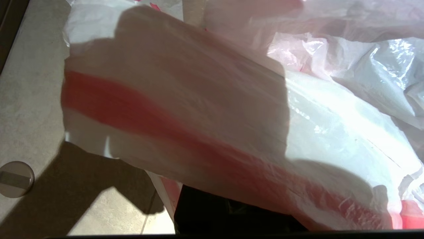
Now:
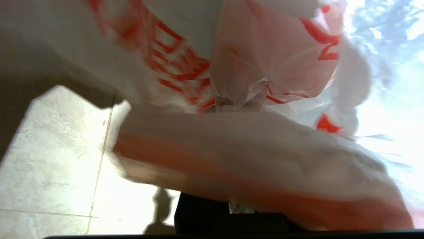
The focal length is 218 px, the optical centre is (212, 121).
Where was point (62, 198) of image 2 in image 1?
out of view
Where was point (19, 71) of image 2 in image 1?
[85, 161]
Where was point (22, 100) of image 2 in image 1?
[80, 186]
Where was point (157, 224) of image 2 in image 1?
out of view
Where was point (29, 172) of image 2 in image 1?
out of view
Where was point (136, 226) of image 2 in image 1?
out of view
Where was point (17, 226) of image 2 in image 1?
out of view
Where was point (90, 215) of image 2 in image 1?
out of view
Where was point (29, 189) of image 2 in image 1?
out of view
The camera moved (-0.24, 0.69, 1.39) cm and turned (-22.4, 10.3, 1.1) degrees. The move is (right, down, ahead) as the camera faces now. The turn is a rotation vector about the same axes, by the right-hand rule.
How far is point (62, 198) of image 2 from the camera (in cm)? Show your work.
Same point in image 1: out of view, so can't triangulate
Depth ≈ 38.7 cm
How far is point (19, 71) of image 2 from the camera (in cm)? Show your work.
Same point in image 1: (85, 161)
Lens distortion: small
With the camera's turn undone = (85, 161) rotated by (22.4, -10.3, -1.1) degrees = (25, 77)
Disparity in x = 25 - 19 = 6 px, too small to triangulate
Depth ≈ 30.6 cm
